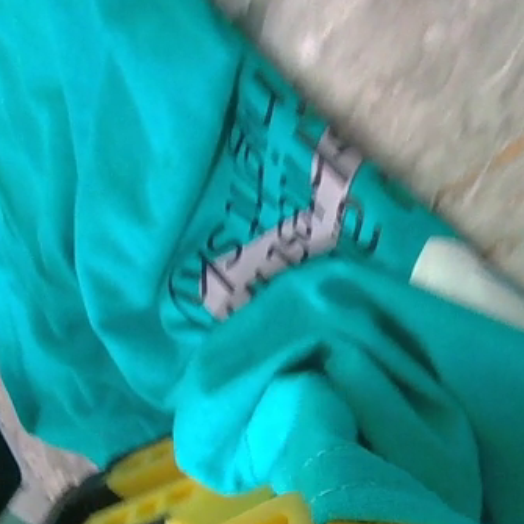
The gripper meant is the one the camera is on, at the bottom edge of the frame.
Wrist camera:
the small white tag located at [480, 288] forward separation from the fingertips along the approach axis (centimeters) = 5.1
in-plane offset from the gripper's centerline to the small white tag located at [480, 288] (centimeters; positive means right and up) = [+3.5, +1.6]
